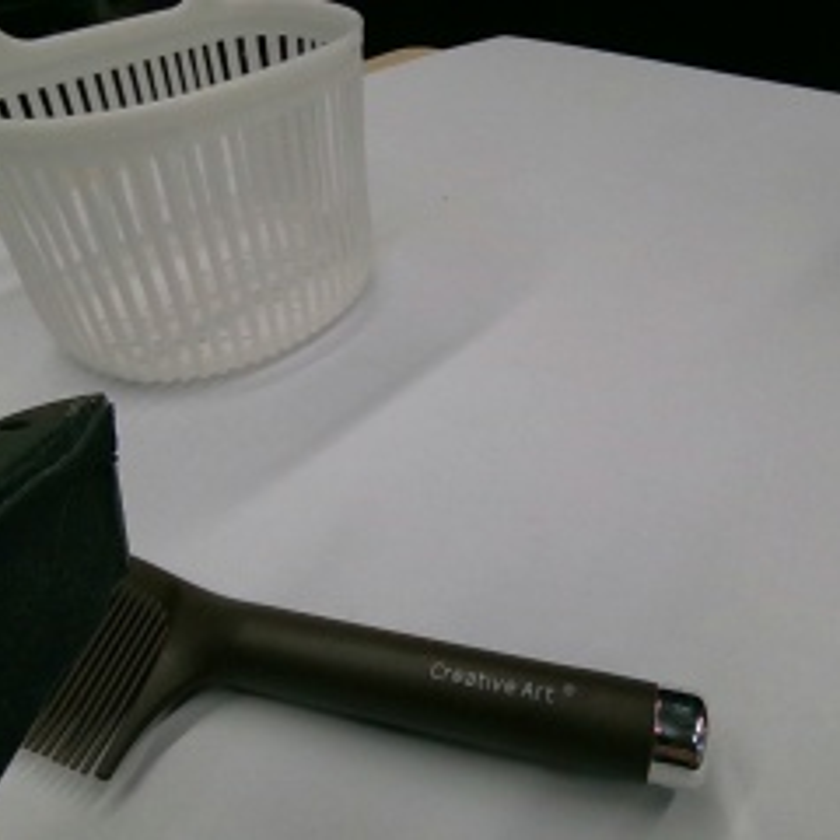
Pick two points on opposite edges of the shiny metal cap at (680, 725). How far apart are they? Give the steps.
Physical size: about 1.7 cm
Opposite edges: (675, 786), (684, 692)
Size in the image = sqrt((684 - 675)^2 + (786 - 692)^2) = 94 px
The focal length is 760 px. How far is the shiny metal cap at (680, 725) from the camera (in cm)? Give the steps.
Depth = focal length * physical size / size in the image = 760 * 1.7 / 94 = 13.7 cm
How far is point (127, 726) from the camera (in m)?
0.158
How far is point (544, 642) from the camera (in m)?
0.179
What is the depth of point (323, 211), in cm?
25.8
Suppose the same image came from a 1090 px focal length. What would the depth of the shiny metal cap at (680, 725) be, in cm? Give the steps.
Depth = focal length * physical size / size in the image = 1090 * 1.7 / 94 = 19.7 cm
